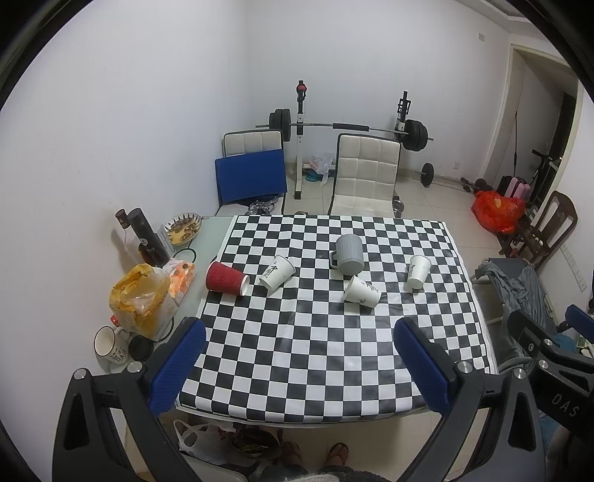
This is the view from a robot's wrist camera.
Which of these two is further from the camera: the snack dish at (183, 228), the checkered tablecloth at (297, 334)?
snack dish
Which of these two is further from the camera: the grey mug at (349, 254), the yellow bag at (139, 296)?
grey mug
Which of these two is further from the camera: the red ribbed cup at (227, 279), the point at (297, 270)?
point at (297, 270)
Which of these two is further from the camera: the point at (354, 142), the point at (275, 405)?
point at (354, 142)
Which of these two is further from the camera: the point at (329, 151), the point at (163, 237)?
point at (329, 151)
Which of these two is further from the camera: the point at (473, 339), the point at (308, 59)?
point at (308, 59)
